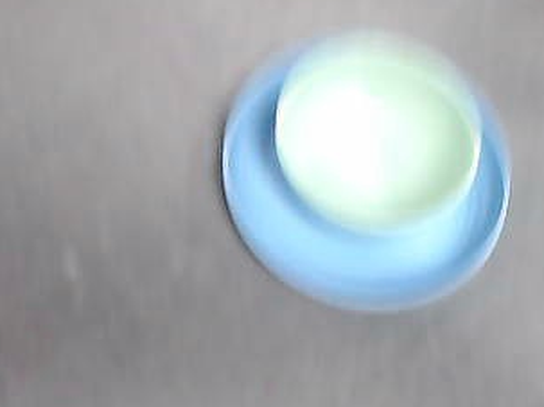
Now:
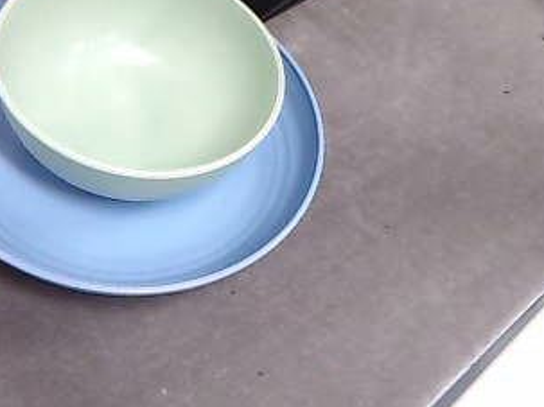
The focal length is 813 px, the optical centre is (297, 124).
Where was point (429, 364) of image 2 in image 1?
out of view
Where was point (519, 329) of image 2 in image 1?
out of view
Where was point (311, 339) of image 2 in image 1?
out of view
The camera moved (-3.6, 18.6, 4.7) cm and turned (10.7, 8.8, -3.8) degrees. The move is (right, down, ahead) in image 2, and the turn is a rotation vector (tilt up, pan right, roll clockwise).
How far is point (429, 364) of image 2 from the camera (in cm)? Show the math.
Same point in image 1: out of view, so can't triangulate
Depth ~ 40.0 cm
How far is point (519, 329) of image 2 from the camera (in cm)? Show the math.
Same point in image 1: out of view, so can't triangulate
Depth ~ 42.9 cm
